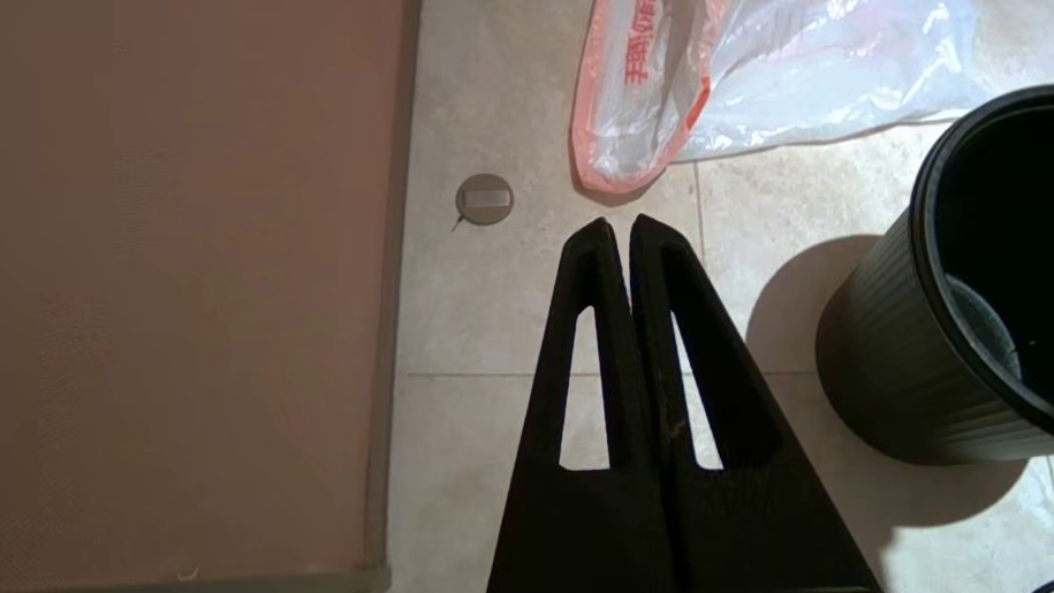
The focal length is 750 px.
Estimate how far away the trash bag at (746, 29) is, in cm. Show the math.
True size ≈ 42.9 cm
Edges: (588, 36), (976, 21)
Apparent size = sqrt((976 - 588)^2 + (36 - 21)^2) = 388 px
Depth = focal length * true size / apparent size = 750 * 42.9 / 388 = 82.9 cm
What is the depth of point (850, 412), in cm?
68.0
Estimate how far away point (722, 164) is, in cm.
80.6
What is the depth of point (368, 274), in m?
0.626
